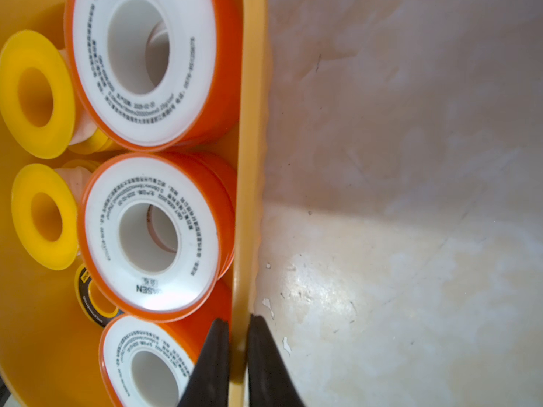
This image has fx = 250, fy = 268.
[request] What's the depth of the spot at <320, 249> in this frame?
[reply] I'd say 14.3 centimeters.
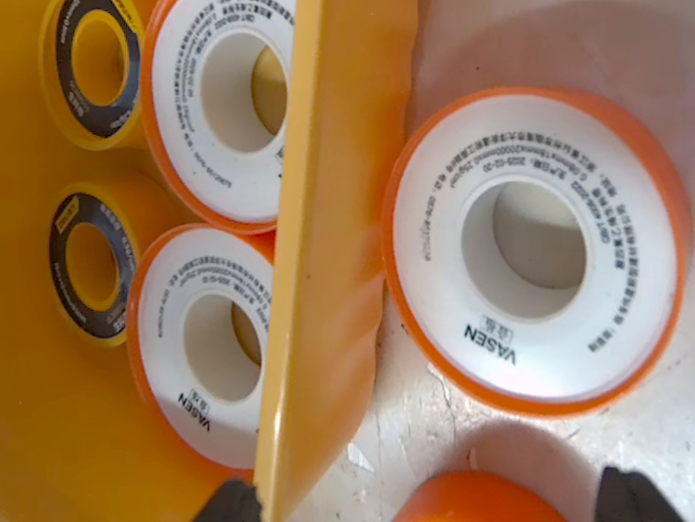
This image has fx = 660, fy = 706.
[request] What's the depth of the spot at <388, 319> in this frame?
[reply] I'd say 20.6 centimeters.
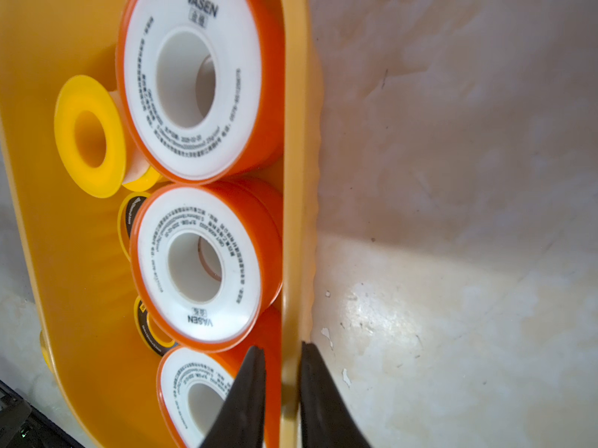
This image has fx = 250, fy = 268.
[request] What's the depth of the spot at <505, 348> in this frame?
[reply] I'd say 12.3 centimeters.
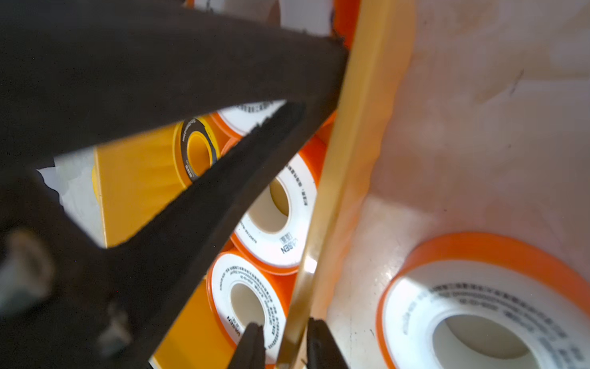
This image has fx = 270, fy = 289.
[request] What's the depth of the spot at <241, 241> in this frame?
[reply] I'd say 15.6 centimeters.
